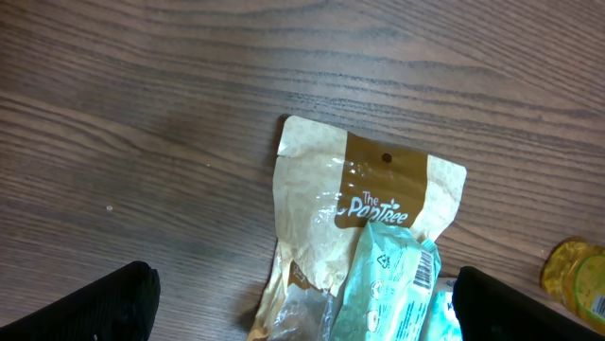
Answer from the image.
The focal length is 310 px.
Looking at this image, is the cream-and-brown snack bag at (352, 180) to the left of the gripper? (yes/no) No
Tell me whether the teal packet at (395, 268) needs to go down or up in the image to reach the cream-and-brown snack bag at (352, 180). Up
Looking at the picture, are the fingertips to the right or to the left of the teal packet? Left
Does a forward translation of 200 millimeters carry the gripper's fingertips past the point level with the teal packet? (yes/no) Yes
